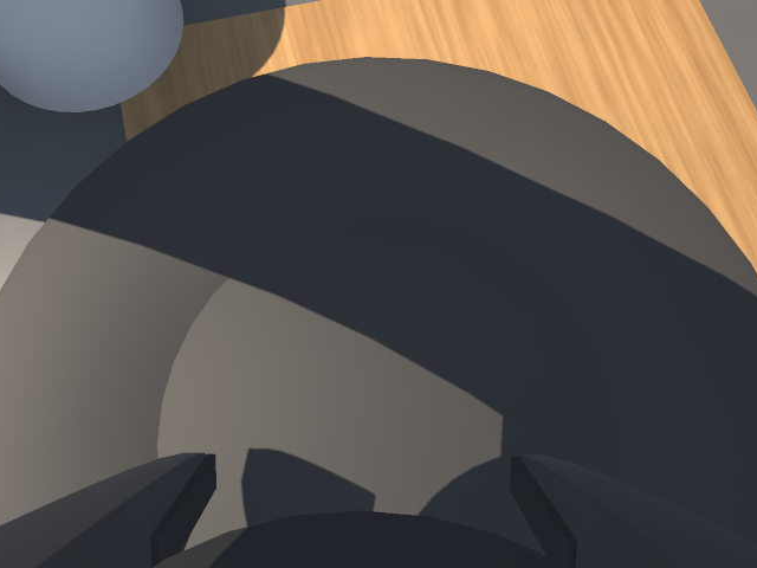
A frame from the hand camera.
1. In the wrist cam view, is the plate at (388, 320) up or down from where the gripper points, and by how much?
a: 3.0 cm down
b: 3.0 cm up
b: 3.0 cm up
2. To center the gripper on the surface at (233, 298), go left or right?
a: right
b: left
b: left
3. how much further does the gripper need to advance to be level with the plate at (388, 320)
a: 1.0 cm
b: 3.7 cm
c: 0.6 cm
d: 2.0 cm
b: 3.7 cm
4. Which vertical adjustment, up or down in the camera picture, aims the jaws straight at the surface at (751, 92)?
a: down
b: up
b: up
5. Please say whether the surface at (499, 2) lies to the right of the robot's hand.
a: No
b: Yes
b: Yes
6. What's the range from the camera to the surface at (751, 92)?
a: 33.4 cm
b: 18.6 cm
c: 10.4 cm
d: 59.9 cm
b: 18.6 cm
